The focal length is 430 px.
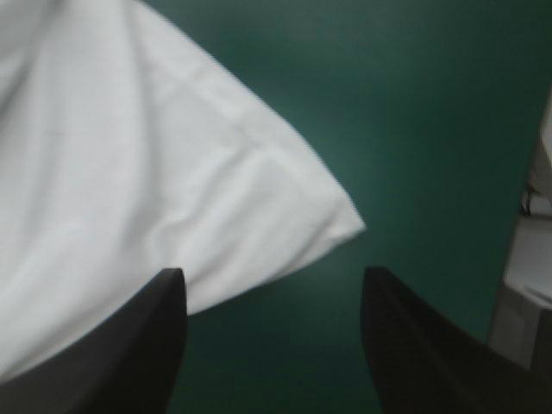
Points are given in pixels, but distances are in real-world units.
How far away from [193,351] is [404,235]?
0.506ft

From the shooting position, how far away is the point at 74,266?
25.9 cm

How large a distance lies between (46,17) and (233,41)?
12.3 centimetres

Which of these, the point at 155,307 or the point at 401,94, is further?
the point at 401,94

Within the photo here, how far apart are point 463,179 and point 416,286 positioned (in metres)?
0.081

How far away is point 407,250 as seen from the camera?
284mm

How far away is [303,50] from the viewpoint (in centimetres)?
30.1

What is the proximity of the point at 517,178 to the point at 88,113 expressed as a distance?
0.957ft

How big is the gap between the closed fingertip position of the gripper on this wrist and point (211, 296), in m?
0.152

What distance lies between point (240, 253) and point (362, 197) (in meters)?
0.090

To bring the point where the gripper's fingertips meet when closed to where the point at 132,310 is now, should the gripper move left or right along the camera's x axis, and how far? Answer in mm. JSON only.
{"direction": "left", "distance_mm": 31}

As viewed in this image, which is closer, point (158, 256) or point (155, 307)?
point (155, 307)

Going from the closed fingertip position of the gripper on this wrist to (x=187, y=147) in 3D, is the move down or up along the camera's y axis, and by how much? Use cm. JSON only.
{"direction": "up", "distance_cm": 5.7}

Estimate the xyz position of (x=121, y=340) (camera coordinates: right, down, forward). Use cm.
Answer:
(-2.8, 2.9, 8.0)

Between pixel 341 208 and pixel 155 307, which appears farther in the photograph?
pixel 341 208

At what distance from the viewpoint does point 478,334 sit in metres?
0.278

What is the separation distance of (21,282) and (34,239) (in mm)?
26

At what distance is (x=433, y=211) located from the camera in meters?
0.290

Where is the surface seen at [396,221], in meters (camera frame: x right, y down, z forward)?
(0.083, 0.024, 0.287)

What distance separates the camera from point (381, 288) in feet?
0.333

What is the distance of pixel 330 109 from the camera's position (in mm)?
296

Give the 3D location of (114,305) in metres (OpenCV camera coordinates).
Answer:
(-0.095, 0.072, 0.258)

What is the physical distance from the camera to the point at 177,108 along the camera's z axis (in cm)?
28.0

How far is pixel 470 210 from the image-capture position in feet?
0.960

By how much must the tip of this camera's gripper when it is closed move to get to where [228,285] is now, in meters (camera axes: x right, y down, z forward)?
(-0.029, 0.031, 0.144)
